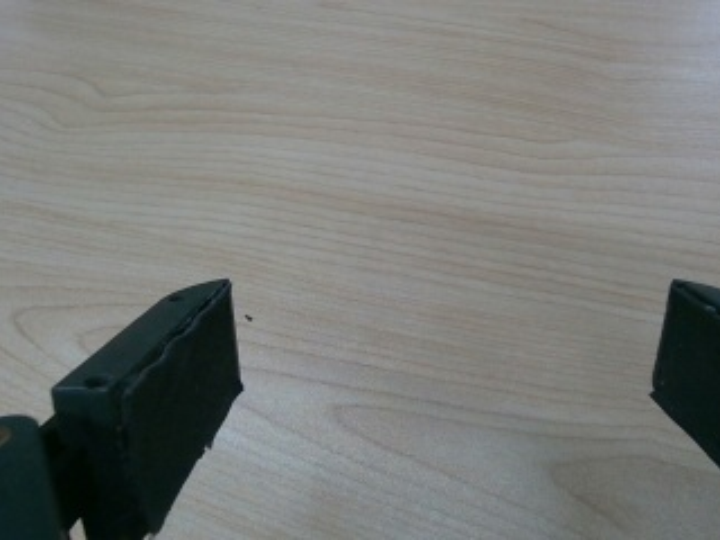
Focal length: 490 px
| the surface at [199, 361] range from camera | 8cm |
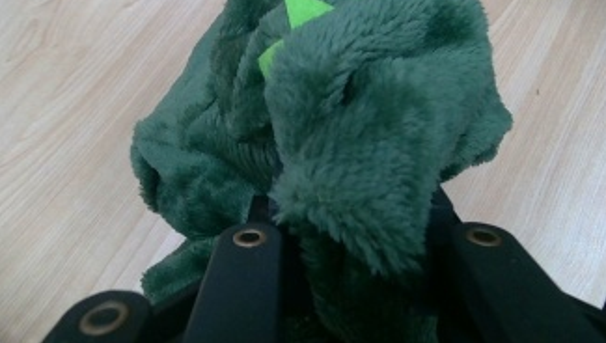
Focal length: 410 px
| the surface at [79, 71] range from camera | 28cm |
